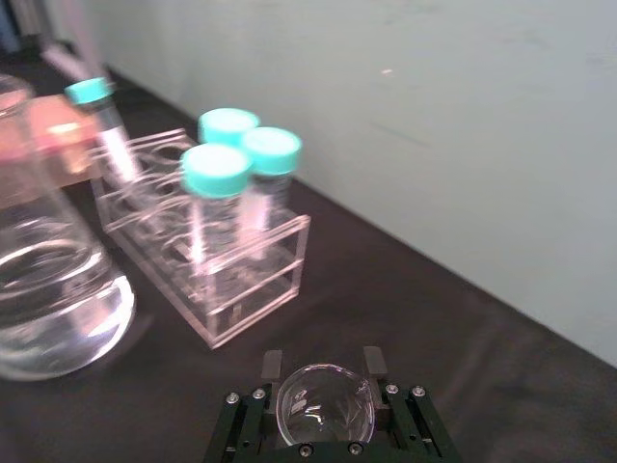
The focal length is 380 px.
Prompt: How far does point 413,75 lie from the point of view of this shot? Roughly is fine.
Response: 0.57m

Prompt: Point 600,78 — depth? Roughly is fine.
Response: 0.42m

Prompt: camera to point 457,408 distance pls
Roughly is fine.
Response: 0.24m

Prompt: the depth at point 126,446? Roughly is fine.
Response: 0.20m

Prompt: From where this photo was taken, how far away is point 516,326? Roughly is fine.
Response: 0.29m

